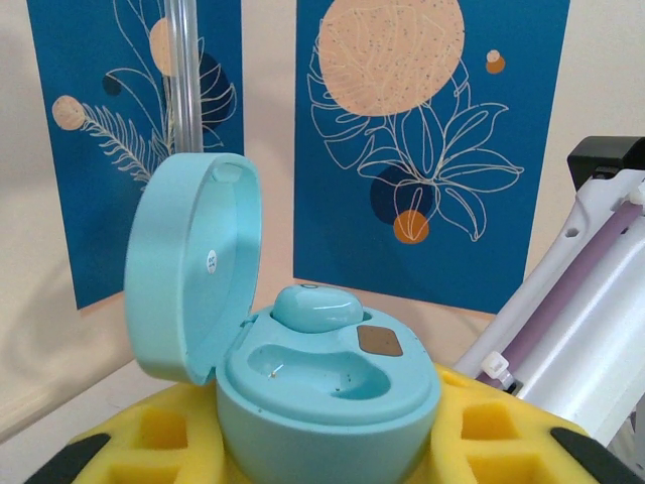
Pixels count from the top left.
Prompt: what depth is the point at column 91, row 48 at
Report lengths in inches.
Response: About 23.9in.

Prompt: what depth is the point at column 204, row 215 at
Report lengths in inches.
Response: About 3.0in.

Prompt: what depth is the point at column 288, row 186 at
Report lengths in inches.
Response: About 30.2in.

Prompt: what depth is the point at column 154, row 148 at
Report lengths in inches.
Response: About 29.6in.

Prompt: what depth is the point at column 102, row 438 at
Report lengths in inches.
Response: About 2.4in.

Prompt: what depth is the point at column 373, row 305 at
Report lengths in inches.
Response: About 29.7in.

